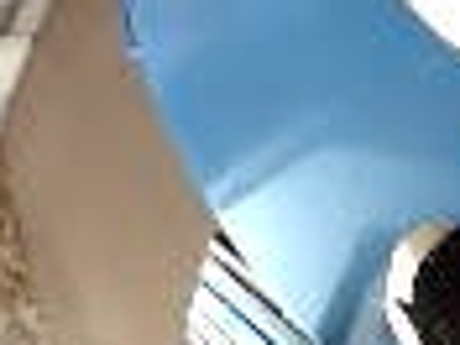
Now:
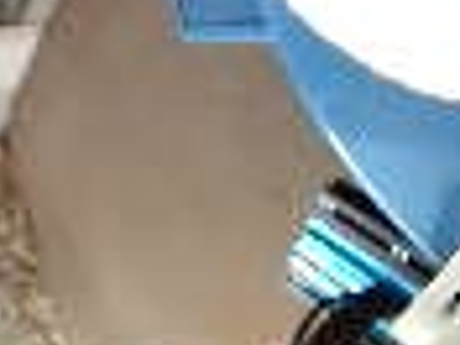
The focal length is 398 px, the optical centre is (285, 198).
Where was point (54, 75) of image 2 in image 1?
[43, 86]
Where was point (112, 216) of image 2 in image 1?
[93, 230]
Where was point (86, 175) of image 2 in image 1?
[70, 187]
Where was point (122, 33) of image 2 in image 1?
[103, 47]
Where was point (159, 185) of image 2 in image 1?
[135, 202]
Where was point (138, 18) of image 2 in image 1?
[117, 31]
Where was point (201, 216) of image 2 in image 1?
[174, 236]
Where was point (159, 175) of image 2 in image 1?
[135, 191]
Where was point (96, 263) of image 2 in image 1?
[80, 276]
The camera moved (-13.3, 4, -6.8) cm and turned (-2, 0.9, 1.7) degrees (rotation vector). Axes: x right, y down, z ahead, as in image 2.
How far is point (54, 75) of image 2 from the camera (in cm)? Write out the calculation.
In image 1: (43, 86)
Lens distortion: too large to triangulate
Depth by eye ≈ 234.0 cm
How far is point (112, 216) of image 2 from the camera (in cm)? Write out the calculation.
In image 1: (93, 230)
Lens distortion: too large to triangulate
Depth by eye ≈ 235.4 cm
